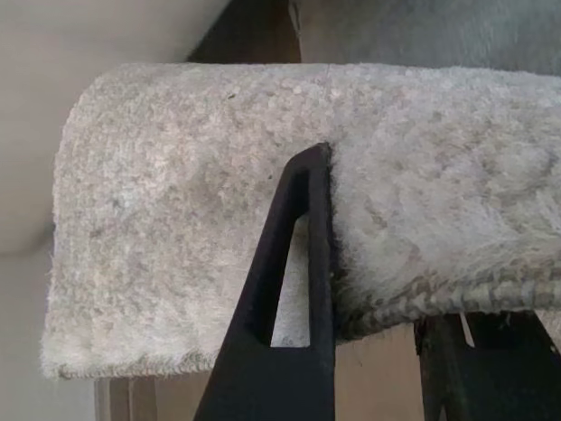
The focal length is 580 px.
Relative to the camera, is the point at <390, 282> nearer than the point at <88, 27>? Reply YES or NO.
YES
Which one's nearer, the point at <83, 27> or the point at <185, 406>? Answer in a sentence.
It's the point at <83, 27>.
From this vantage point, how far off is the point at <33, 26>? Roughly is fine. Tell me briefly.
Close to 12 inches.
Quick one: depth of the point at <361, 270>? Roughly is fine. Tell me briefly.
Looks like 4 inches.
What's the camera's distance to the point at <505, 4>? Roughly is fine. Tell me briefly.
14 inches from the camera.
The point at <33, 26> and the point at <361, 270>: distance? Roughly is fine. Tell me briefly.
Approximately 11 inches.
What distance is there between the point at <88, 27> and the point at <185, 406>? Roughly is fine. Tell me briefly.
Around 21 inches, point to point.
